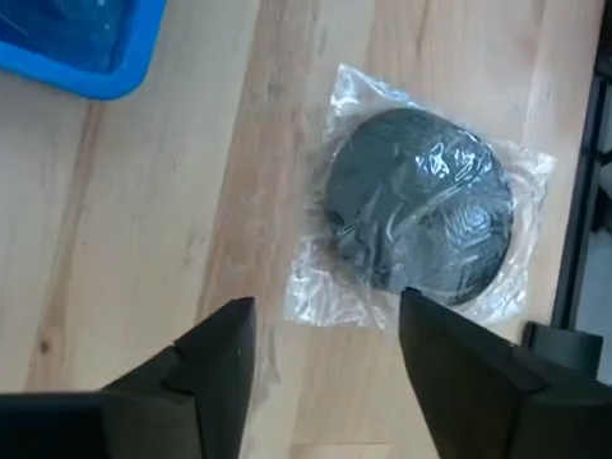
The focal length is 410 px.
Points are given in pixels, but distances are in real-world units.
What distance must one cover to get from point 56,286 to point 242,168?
0.071 metres

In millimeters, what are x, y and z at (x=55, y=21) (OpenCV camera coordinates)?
(-75, -62, 119)

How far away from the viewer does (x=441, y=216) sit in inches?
6.91

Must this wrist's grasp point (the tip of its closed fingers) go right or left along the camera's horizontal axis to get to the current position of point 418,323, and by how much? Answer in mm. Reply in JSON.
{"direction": "right", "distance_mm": 20}

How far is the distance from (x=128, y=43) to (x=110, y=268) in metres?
0.075

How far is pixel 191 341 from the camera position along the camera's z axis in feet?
0.249

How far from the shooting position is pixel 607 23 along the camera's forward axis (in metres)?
0.227

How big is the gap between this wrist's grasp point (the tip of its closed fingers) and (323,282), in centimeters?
5.1

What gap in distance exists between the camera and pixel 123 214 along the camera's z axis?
130mm

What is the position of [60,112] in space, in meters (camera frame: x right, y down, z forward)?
(-0.075, -0.035, 0.122)

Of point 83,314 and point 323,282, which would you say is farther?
point 323,282

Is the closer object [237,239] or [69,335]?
[69,335]

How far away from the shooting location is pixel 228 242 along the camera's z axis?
14.4 centimetres

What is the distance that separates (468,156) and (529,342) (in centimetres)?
9.9

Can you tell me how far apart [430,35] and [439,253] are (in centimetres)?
9.4

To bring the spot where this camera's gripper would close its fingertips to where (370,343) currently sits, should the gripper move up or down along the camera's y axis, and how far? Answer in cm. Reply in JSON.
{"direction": "down", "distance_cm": 2.7}

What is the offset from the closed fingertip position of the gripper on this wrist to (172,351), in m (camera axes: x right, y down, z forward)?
(-0.028, 0.001, -0.038)

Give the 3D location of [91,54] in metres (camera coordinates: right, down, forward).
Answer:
(-0.066, -0.054, 0.123)

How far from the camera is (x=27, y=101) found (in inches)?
4.63

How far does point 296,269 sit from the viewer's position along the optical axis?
0.155 metres

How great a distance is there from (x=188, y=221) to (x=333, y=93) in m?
0.074

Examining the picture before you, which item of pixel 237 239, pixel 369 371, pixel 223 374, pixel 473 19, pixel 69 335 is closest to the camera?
pixel 223 374

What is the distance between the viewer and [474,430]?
71 mm

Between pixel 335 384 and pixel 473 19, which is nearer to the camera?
pixel 335 384

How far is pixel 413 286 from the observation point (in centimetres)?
16.8

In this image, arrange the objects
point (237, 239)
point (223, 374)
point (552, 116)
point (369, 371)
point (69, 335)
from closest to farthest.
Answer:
point (223, 374) → point (69, 335) → point (237, 239) → point (369, 371) → point (552, 116)

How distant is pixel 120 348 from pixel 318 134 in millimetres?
103
